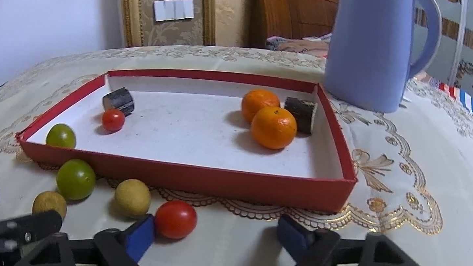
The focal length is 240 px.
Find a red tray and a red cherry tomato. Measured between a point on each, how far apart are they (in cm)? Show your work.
Red tray: pixel (186, 137), depth ≈ 24.6 cm
Red cherry tomato: pixel (176, 218), depth ≈ 14.2 cm
Gap across the image ≈ 5.8 cm
Depth gap = 24.6 - 14.2 = 10.4 cm
Distance = √(gap across the image² + depth gap²) = √(5.8² + 10.4²) = 11.9 cm
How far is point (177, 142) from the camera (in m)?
0.239
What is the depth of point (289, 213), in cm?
17.0
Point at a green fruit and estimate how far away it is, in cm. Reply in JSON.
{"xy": [76, 177], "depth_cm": 16.5}
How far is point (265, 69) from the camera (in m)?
0.433
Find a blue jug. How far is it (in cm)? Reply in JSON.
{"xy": [369, 68], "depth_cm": 29.0}
